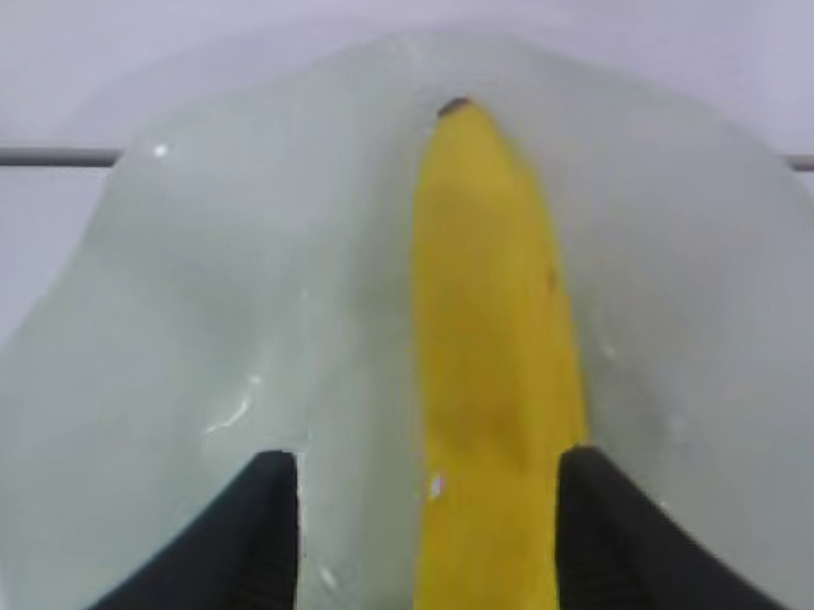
> In a list sorted by decreasing x-coordinate, would an object exactly at the image centre come before or after the plate at pixel (x=153, y=422)?
before
> If one sentence says the plate at pixel (x=153, y=422) is not left of centre and another says the plate at pixel (x=153, y=422) is not right of centre, which sentence is correct, the second or the first?
the second
